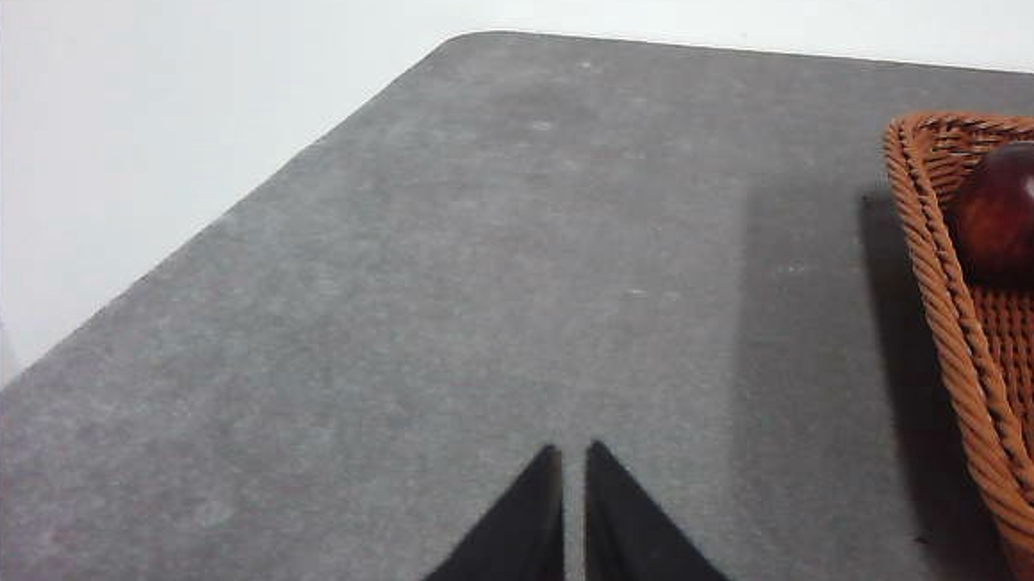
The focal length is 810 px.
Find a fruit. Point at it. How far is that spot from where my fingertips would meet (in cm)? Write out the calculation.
Where the fingertips would meet: at (581, 468), depth ≈ 12.3 cm
Fruit: at (1031, 205), depth ≈ 33.5 cm
Ahead = object depth - fingertip depth = 33.5 - 12.3 = 21.2 cm
Right of the fingertips ≈ 18.7 cm
Down from the fingertips ≈ -5.8 cm
Distance = √(ahead² + right² + down²) = √(21.2² + 18.7² + (-5.8)²) = 28.9 cm
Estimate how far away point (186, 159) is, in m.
0.846
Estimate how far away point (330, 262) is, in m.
0.394
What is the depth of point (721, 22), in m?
0.703
